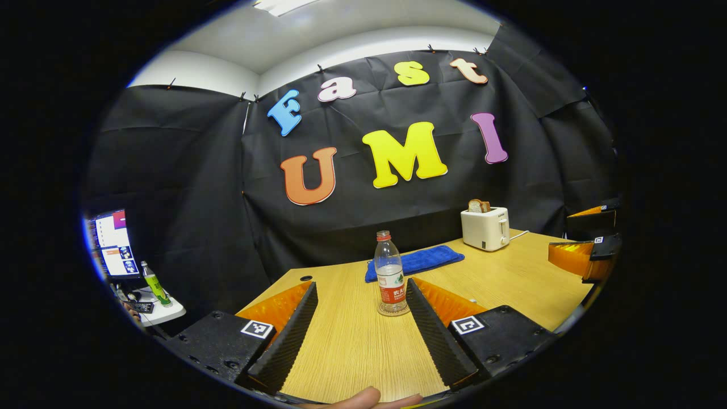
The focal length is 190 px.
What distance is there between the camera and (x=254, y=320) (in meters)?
0.07

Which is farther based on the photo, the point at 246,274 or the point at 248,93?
the point at 248,93

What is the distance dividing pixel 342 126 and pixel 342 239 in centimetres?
60.6

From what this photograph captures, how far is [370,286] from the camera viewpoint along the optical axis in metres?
0.49

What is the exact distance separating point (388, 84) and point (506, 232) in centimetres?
95.5

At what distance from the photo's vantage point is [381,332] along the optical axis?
0.868 feet

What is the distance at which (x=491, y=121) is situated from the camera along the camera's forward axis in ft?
2.04

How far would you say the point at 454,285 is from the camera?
0.38 meters

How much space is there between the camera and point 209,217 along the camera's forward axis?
0.60 metres

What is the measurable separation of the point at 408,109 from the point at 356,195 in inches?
20.93

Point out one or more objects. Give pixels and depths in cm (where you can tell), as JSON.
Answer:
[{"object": "blue towel", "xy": [417, 261], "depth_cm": 56.4}, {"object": "water bottle", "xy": [391, 272]}, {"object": "monitor", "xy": [113, 244]}]

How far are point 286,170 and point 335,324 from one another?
77.0 centimetres

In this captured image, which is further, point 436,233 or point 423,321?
point 436,233

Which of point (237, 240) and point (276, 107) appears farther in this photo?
point (276, 107)

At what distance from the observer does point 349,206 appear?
756 mm

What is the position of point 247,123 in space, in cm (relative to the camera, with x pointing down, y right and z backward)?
(-60.7, -73.7, -86.1)

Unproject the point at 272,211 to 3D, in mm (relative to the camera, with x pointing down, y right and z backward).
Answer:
(26, -431, -786)

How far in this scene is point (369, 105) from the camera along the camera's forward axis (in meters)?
0.76
